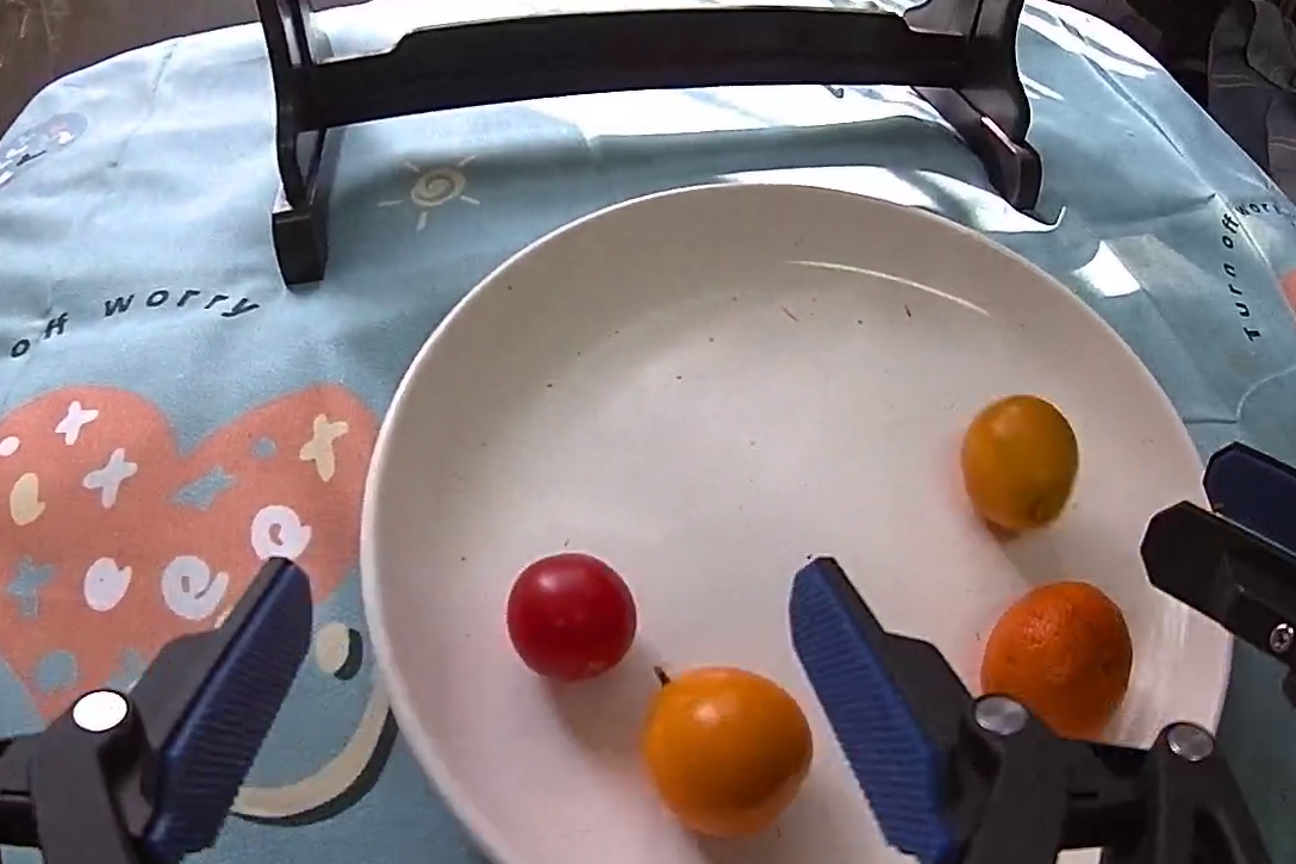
Based on this photo, what's the distance between the light blue tablecloth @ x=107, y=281 and the dark wooden stand @ x=642, y=55?
(A) 0.473m
(B) 0.869m
(C) 0.140m
(D) 0.258m
(D) 0.258m
I need the width of the red tomato.
(A) 0.019m
(B) 0.008m
(C) 0.012m
(D) 0.030m
(D) 0.030m
distance camera the red tomato
(A) 0.158m
(B) 0.102m
(A) 0.158m
Depth check: which is nearer the camera, the small orange fruit @ x=726, y=748 or the white plate?
(A) the small orange fruit
(B) the white plate
(A) the small orange fruit
Which is farther from the spot the photo was taken from, the light blue tablecloth or the yellow-orange fruit @ x=1017, y=462?
(A) the light blue tablecloth
(B) the yellow-orange fruit
(A) the light blue tablecloth
Tell me which of the mandarin and the dark wooden stand is more distant from the lens.
(A) the mandarin
(B) the dark wooden stand
(B) the dark wooden stand
